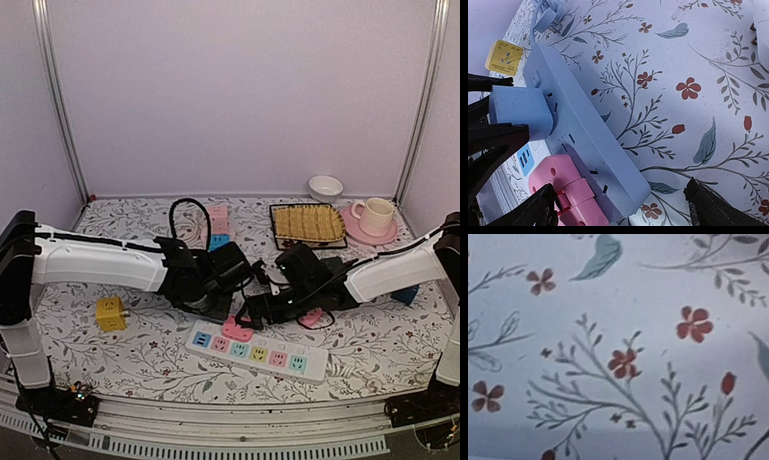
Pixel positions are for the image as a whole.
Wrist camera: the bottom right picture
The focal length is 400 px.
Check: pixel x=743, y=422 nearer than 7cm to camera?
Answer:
No
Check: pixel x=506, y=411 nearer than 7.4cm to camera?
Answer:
No
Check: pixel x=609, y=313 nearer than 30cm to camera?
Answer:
Yes
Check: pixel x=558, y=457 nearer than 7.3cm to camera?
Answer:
No
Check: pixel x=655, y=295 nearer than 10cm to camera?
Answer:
No
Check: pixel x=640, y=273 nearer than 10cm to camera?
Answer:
No
